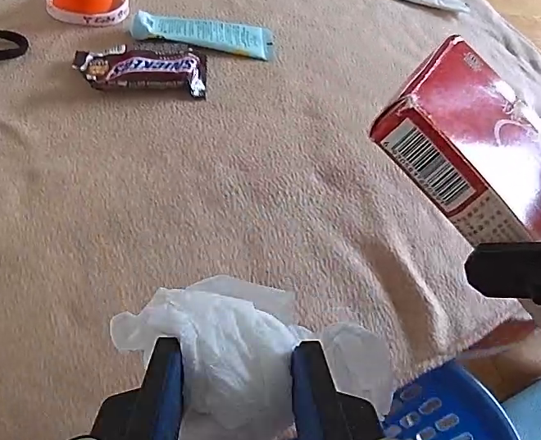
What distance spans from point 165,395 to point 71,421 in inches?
4.89

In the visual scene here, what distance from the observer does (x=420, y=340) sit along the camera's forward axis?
23.8 cm

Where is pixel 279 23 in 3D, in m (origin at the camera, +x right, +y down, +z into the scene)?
(0.008, -0.150, 0.368)

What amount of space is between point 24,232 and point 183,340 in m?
0.157

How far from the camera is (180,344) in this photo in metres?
0.111

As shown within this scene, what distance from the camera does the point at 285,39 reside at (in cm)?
35.8

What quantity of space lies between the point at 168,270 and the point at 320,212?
89 millimetres

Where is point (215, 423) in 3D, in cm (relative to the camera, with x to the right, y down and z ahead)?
(-1.3, 4.8, 11.2)

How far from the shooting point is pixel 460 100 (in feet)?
0.529

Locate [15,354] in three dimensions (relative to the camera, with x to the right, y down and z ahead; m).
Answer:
(-0.111, 0.059, 0.196)

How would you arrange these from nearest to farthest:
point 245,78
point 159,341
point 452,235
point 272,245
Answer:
point 159,341
point 272,245
point 452,235
point 245,78

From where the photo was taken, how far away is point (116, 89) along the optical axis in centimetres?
29.4

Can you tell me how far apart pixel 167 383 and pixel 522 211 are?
0.390ft

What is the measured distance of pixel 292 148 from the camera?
29.2 centimetres

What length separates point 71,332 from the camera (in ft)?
0.684

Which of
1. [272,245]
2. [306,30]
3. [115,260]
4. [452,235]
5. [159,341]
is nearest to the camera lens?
[159,341]

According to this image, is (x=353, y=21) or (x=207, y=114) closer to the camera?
(x=207, y=114)

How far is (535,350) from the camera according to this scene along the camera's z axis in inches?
22.79

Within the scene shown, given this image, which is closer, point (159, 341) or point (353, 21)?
point (159, 341)

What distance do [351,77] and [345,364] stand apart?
26.1 centimetres

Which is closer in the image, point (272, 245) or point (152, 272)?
point (152, 272)

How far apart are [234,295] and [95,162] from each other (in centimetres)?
16.5

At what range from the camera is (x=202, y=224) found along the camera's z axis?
9.98 inches
